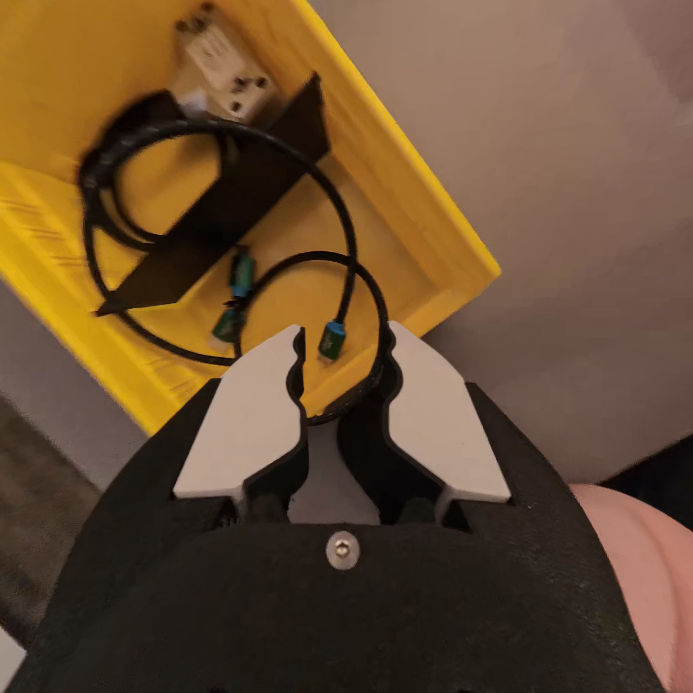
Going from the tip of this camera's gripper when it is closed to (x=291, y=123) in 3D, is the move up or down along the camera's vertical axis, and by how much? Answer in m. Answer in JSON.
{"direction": "up", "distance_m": 0.115}

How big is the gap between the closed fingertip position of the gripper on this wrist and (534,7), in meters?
0.255

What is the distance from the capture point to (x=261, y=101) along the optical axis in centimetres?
19.1

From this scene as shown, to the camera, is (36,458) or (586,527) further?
(36,458)

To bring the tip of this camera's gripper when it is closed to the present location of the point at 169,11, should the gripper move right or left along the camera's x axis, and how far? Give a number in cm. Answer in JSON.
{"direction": "left", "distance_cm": 11.8}

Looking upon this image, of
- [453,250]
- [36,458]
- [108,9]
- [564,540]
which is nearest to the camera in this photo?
[564,540]

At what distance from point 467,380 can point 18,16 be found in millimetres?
366

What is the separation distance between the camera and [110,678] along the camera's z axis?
37mm

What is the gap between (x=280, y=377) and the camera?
0.093 metres

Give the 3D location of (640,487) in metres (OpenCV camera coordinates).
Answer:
(0.320, 0.153, 0.316)

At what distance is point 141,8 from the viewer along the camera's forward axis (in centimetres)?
18.7

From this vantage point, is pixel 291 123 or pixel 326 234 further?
pixel 326 234

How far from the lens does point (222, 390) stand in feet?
0.288

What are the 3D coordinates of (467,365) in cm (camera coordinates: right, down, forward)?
(10.4, 1.6, 24.8)

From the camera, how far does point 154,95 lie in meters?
0.224

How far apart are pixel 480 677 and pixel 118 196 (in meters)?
0.334

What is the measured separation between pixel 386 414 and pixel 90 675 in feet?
0.216

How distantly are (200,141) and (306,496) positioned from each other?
0.332m

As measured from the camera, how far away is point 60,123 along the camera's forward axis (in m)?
0.211

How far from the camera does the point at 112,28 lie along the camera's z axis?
0.614 ft

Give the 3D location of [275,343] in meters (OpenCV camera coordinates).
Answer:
(-0.027, -0.001, 0.110)

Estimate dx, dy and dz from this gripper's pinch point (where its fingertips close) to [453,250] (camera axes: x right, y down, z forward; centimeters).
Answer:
(5.8, -4.3, 1.1)

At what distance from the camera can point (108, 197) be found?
0.245m

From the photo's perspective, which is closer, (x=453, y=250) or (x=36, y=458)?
(x=453, y=250)

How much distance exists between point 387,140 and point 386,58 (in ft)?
0.440

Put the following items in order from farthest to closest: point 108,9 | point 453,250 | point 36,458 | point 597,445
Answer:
1. point 36,458
2. point 597,445
3. point 108,9
4. point 453,250

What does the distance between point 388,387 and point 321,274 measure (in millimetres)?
162
